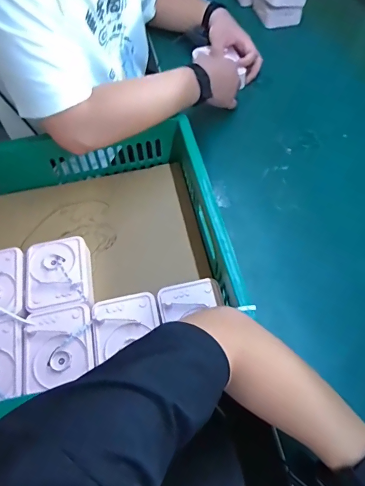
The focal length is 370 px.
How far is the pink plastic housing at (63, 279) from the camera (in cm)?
60.3
